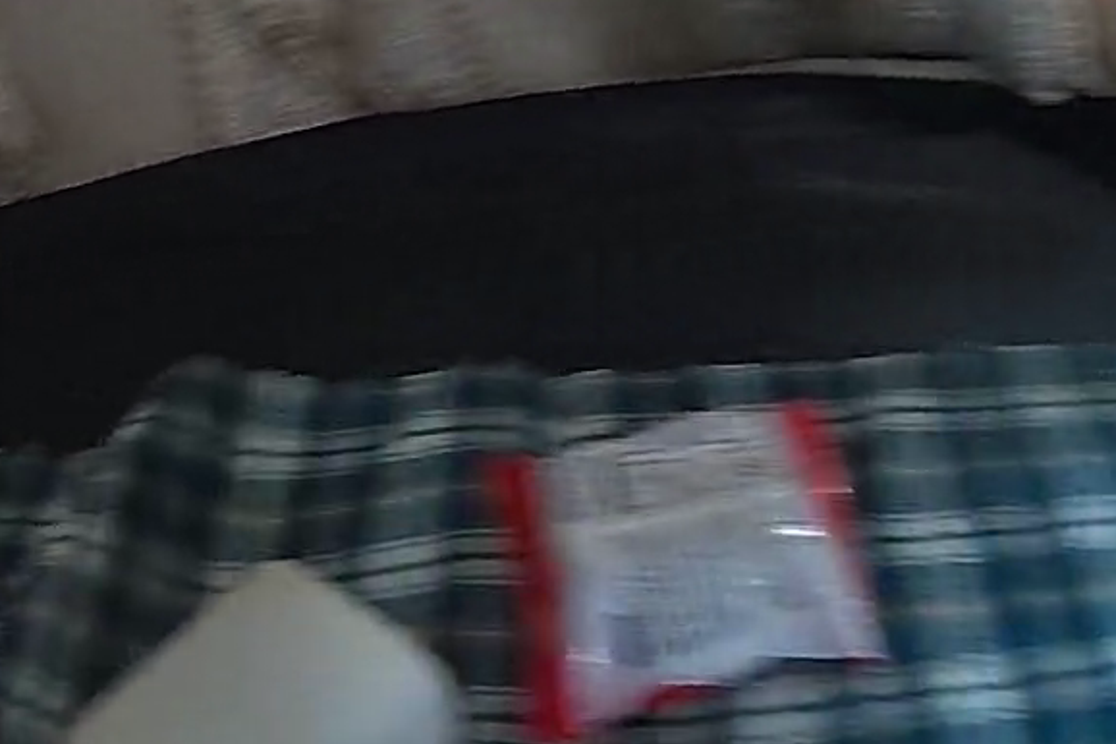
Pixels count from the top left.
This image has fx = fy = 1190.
[request] Can the hand, opened 4 cm, get around the red-and-white packet at (686, 557)?
[reply] No.
[request] For this image, determine the depth of the red-and-white packet at (686, 557). Measure in cm.
[reply] About 21.6 cm.
